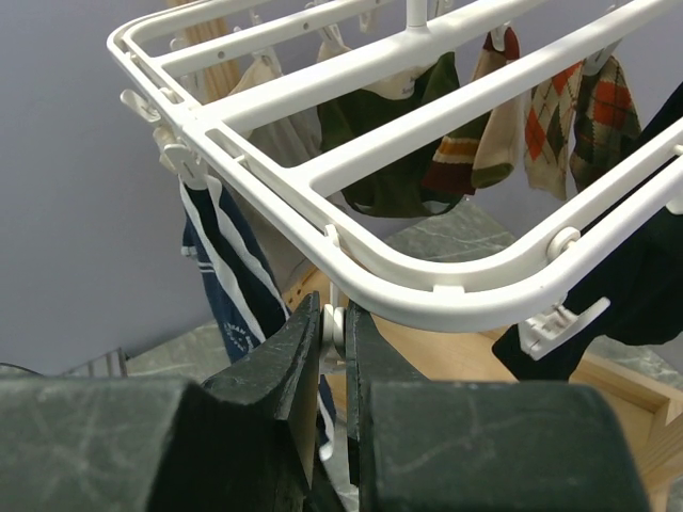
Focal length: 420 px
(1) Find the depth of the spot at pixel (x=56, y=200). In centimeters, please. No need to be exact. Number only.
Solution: 51
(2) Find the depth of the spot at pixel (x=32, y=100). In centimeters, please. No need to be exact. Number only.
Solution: 44
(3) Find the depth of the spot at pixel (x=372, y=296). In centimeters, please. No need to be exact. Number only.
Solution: 13
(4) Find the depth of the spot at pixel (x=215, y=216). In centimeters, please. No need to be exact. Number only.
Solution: 25
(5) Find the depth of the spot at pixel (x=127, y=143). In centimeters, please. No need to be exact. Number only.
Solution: 51
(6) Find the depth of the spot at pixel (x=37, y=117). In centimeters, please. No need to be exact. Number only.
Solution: 45
